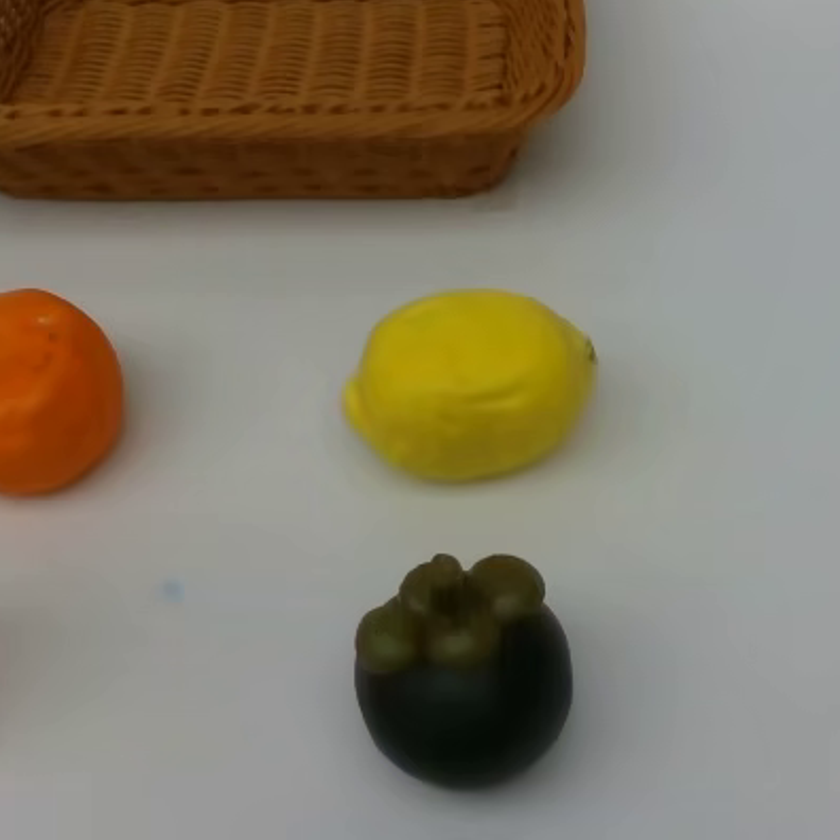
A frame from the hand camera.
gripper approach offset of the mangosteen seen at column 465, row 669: 19.3 centimeters
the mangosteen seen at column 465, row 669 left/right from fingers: right: 1.4 centimeters
